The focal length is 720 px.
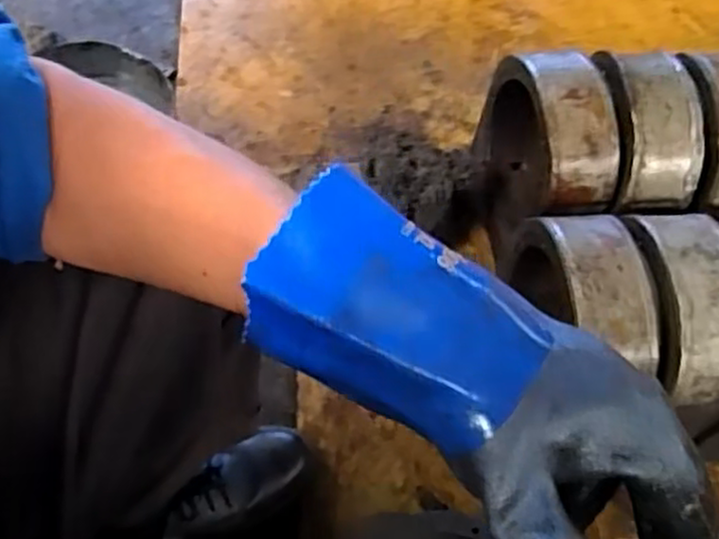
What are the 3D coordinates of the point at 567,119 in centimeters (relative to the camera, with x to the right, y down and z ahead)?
(23.0, -16.4, 84.6)

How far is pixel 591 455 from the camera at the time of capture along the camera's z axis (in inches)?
11.20

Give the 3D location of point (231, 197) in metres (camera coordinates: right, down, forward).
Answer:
(-0.061, -0.032, 0.333)

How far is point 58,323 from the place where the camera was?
416 millimetres

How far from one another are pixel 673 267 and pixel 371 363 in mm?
538

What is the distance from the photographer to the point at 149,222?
33.7 cm

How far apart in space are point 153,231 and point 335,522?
55.6 cm

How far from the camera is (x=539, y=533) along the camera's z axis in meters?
0.278

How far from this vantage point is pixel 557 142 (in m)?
0.837

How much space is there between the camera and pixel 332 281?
11.22 inches

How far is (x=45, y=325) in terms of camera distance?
1.368ft

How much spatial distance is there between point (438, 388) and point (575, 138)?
2.045 feet

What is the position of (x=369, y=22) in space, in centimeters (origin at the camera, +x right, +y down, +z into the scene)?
(1.1, -42.5, 129.8)

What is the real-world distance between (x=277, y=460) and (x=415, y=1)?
35.61 inches

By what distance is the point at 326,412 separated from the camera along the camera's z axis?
87.6 cm

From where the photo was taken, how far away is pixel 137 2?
130.0 cm
